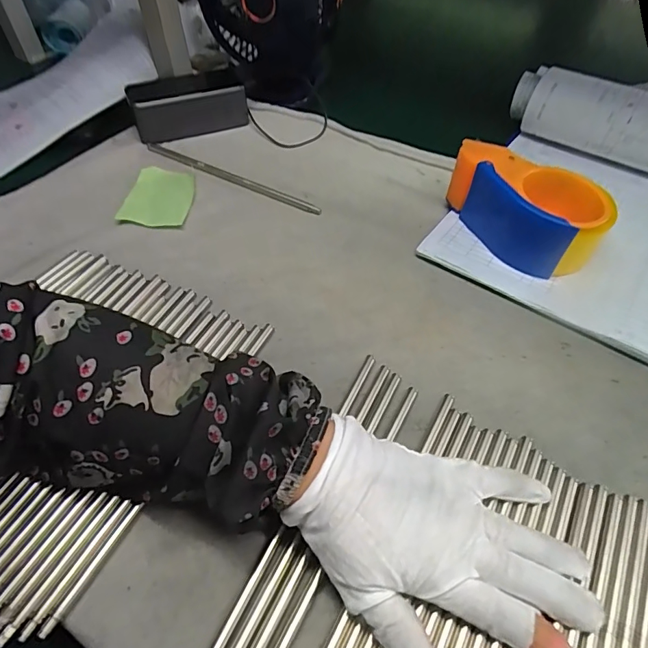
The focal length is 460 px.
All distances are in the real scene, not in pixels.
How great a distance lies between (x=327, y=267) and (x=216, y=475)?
0.783 ft

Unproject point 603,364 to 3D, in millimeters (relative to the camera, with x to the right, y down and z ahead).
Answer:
(215, 31, 353)

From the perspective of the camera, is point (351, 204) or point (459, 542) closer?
point (459, 542)

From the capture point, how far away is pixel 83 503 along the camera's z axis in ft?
0.902

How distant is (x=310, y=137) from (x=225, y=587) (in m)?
0.494

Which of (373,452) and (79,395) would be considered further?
(373,452)

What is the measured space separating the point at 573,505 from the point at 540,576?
61 mm

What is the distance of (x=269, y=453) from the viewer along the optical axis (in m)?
0.222

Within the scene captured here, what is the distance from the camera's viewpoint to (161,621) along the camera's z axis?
24.4 centimetres

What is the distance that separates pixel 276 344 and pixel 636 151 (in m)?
0.452

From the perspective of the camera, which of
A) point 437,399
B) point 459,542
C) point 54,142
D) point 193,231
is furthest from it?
point 54,142

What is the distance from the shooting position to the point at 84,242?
0.438 meters

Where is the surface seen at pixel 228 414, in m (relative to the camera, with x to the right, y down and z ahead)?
(-0.047, 0.045, 0.227)

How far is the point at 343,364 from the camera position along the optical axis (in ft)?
1.152

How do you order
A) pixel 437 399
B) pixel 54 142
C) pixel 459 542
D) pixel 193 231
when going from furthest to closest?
pixel 54 142, pixel 193 231, pixel 437 399, pixel 459 542

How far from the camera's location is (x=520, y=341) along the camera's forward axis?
36.7 centimetres

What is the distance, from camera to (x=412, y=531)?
0.233m

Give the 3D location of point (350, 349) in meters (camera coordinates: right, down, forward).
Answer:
(0.021, 0.020, 0.361)

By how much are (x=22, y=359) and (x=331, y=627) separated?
0.206 meters

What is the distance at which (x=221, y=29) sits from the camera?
0.582m

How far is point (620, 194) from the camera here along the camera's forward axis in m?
0.479

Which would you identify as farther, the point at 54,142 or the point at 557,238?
the point at 54,142
